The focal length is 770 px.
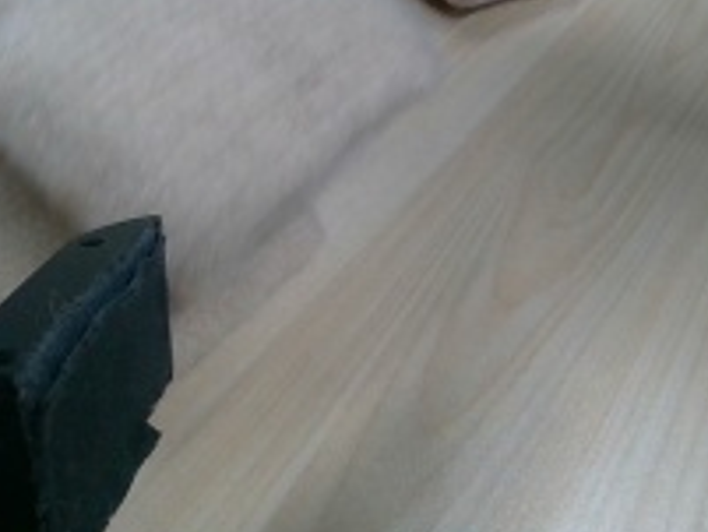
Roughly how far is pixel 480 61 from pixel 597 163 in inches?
2.11

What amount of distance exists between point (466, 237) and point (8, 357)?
154mm

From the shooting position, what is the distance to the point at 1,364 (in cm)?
6.6

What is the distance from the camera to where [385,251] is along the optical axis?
0.646 feet

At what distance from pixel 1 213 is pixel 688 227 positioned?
19.2 cm

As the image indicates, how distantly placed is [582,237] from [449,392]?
0.233 feet

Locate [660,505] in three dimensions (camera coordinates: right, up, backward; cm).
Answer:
(6.9, -5.4, -17.3)

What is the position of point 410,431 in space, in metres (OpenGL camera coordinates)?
(0.012, -0.036, -0.169)

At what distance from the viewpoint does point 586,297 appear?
8.08 inches

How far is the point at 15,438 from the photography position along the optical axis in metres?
0.065

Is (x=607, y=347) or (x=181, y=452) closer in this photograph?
(x=181, y=452)

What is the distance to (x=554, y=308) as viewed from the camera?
0.656 feet

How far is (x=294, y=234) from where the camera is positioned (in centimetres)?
18.5

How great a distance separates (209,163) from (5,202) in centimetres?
5.2

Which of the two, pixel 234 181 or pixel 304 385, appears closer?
pixel 234 181

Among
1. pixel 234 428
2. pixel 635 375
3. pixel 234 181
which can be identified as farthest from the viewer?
pixel 635 375

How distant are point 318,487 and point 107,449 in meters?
0.084

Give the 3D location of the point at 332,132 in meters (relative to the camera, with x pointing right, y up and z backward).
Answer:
(-0.004, 0.026, -0.149)

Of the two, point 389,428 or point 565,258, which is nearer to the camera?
point 389,428

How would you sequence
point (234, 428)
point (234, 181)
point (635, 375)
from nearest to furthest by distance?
point (234, 181)
point (234, 428)
point (635, 375)

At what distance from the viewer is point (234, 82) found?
0.460ft

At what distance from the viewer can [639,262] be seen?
0.218m

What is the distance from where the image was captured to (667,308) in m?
0.211
